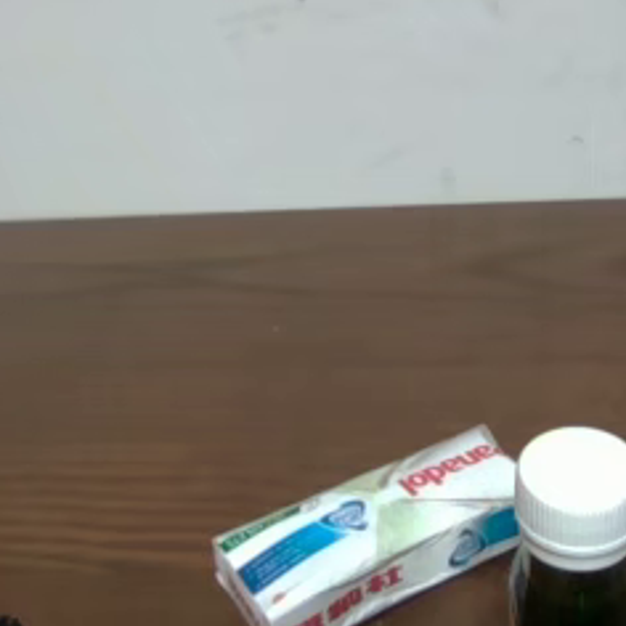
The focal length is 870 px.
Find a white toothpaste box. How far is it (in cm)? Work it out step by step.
Pixel: (335, 558)
Opposite edges: (347, 484), (404, 598)
Size in the image = √((404 - 347)² + (598 - 484)²) = 127 px
Actual size ≈ 4.5 cm
Depth = focal length × actual size / size in the image = 870 × 4.5 / 127 = 30.8 cm
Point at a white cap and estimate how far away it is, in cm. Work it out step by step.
Pixel: (582, 470)
Opposite edges: (579, 428), (579, 568)
Size in the image = 568 - 428 = 140 px
Actual size ≈ 3.3 cm
Depth = focal length × actual size / size in the image = 870 × 3.3 / 140 = 20.5 cm
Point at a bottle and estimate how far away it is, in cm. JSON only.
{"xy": [576, 608], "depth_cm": 20.2}
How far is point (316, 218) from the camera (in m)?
0.627
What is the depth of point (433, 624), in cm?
30.4
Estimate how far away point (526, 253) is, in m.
0.552
